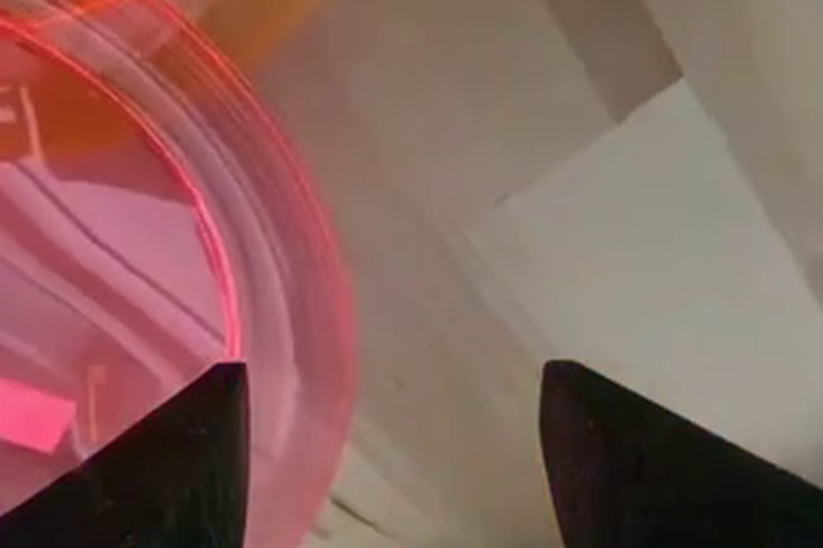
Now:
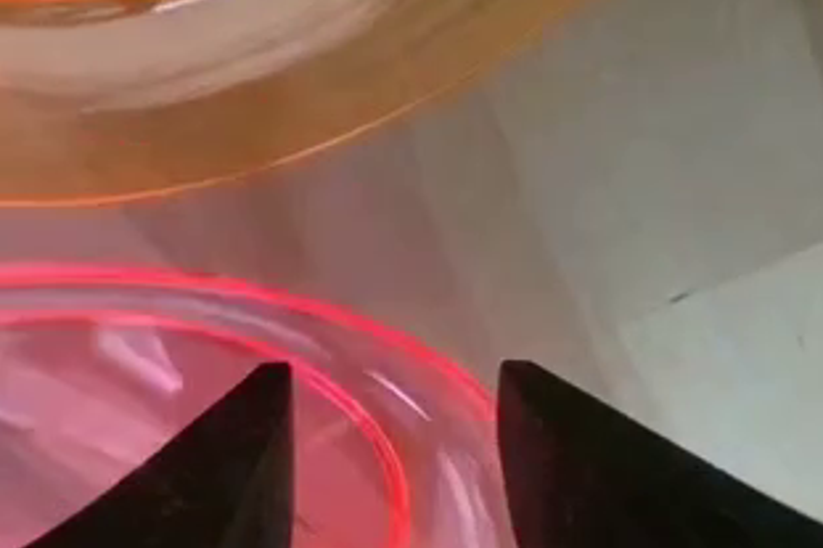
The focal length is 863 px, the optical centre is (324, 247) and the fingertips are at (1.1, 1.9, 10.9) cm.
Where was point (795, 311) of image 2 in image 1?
[595, 198]
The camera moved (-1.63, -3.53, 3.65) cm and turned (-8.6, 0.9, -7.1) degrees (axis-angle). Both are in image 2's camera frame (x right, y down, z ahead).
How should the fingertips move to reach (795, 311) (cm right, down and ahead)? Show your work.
In image 1: (595, 198)
Lens distortion: small
Without the rotation = (595, 198) rotated by (8.6, -0.9, 7.1) degrees = (597, 101)
Disparity in y = 101 − 311 = -210 px
Pixels from centre = 101 − 247 = -146 px
Depth = (focal length × move down − pixels from centre × move ahead) ÷ disparity = (863 × (-3.53) − (-146) × 3.65) ÷ (-210) = (-3046.39 − (-532.9)) ÷ (-210) = -2513.49 ÷ (-210) = 12.0 cm
Right of the camera = (x − centre x) × depth ÷ focal length = (795 − 324) × 12.0 ÷ 863 = 6.5 cm
Down from the camera = (y − centre y) × depth ÷ focal length = (311 − 247) × 12.0 ÷ 863 = 0.9 cm
From the fingertips = (right, down, depth) − fingertips = (6.5, 0.9, 12.0) − (1.1, 1.9, 10.9) = (5.4, -1.0, 1.1) cm
Is that point where the fingertips would close? no
